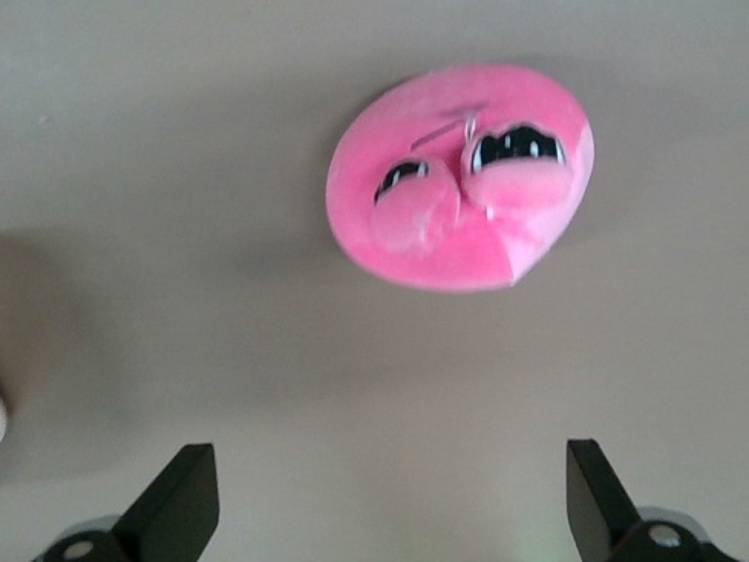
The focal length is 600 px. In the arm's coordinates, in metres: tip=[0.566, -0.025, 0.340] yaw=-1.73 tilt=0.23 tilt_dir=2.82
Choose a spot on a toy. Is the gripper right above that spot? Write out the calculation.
Toy: pixel (460, 195)
Going straight down, the gripper lands at: (419, 255)
Gap right in the image ≈ 0.022 m
Gap up in the image ≈ 0.023 m
Image right, in the arm's axes = (cos(yaw), sin(yaw)) = (cos(-1.73), sin(-1.73)) = (-0.159, -0.987)
Image up, in the arm's axes = (-sin(yaw), cos(yaw)) = (0.987, -0.159)
Move = gap right · image right + gap up · image up = 0.022 · (-0.159, -0.987) + 0.023 · (0.987, -0.159) = (0.019, -0.025) m
Goal = tip + move = (0.566, -0.025) + (0.019, -0.025) = (0.585, -0.050) m
Length of the move = √(0.019² + (-0.025)²) = 0.031 m
Lined up (within 0.02 m)? 0.031 ≥ 0.02, so no
